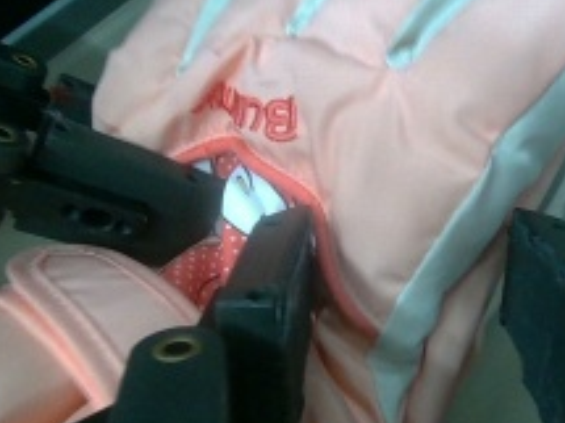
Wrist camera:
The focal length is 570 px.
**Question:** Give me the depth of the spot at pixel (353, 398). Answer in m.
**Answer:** 0.094 meters.

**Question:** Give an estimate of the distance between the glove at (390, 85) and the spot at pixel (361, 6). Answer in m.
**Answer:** 0.016 meters.

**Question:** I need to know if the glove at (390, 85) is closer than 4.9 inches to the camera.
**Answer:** Yes.

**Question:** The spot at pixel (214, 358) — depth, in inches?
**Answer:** 2.5 inches.

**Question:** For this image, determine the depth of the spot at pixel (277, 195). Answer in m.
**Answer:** 0.103 meters.

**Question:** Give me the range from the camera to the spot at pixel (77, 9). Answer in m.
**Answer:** 0.187 meters.

